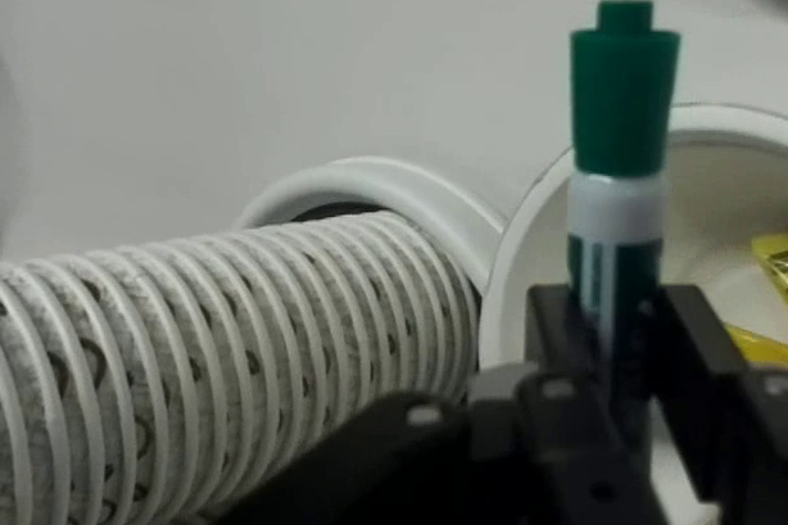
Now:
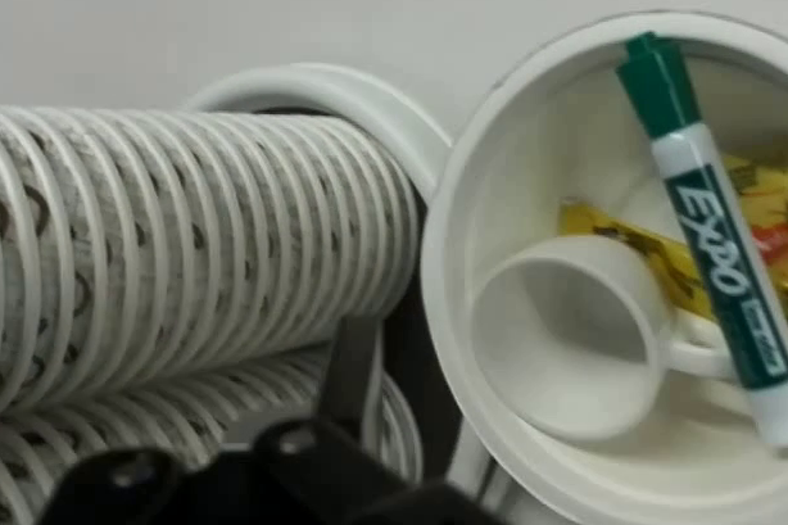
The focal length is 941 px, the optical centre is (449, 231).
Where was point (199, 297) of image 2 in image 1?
[260, 420]
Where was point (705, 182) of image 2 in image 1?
moved
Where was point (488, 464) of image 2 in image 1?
out of view
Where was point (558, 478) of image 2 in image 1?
out of view
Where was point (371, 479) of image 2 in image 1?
on the gripper
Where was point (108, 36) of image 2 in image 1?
[176, 138]
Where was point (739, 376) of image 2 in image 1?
out of view
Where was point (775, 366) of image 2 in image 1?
out of view
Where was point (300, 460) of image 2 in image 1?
on the gripper
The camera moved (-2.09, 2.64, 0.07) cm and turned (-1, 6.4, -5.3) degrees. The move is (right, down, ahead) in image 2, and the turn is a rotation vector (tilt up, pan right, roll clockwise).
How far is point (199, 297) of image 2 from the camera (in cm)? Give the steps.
In image 1: (260, 420)
Lens distortion: small
With the camera's turn undone = (260, 420) rotated by (1, -6.4, 5.3) degrees = (132, 385)
Parallax in y = 385 - 297 = 88 px
Pixels from centre = 385 - 231 = 154 px
Depth = (focal length · move down - pixels from centre · move ahead) / parallax = (941 · 2.64 - 154 · 0.07) / 88 = (2484.24 - 10.78) / 88 = 2473.46 / 88 = 28.1 cm
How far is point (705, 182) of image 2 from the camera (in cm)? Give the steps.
In image 1: it moved, so can't triangulate
Depth ≈ 25.6 cm
